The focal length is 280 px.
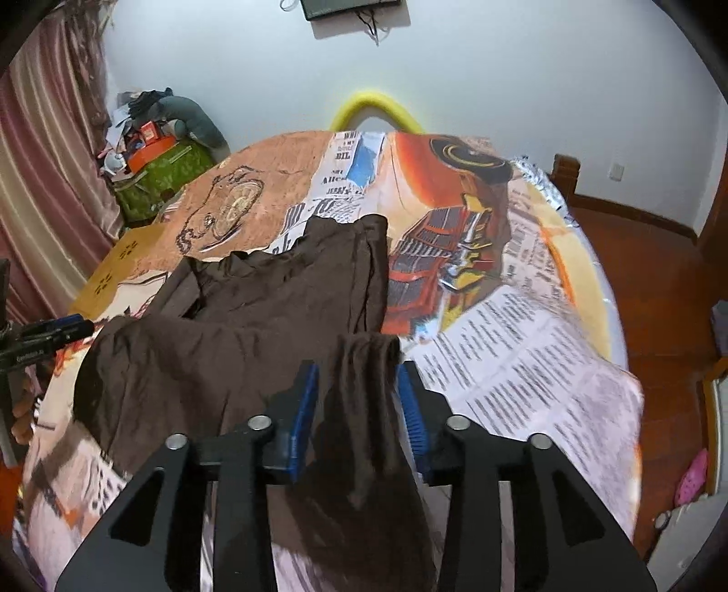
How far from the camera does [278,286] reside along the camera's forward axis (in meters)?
0.249

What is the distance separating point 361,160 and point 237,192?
251mm

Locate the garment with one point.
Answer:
(364, 410)

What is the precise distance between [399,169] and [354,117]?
3.024 feet

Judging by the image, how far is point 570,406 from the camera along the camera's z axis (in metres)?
0.114

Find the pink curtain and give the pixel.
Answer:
(46, 182)

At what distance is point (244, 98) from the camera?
1.068m

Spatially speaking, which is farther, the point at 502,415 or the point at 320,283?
the point at 320,283

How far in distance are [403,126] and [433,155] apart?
84.3 centimetres

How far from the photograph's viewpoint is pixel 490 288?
0.190 meters

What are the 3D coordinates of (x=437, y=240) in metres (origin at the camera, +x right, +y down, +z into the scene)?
(0.092, -0.070, 0.300)

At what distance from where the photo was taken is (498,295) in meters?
0.183

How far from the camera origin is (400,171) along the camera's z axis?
0.418m

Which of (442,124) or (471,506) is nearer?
(471,506)

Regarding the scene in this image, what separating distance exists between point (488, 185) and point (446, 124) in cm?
91.7

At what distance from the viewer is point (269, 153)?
21.65 inches

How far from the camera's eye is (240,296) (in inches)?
10.21

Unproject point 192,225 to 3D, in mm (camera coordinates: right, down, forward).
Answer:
(-345, -163, 507)

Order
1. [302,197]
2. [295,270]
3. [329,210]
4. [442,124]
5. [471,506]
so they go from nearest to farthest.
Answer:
[471,506] < [295,270] < [329,210] < [302,197] < [442,124]

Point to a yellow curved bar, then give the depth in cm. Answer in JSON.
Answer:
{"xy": [371, 99], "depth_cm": 98.7}
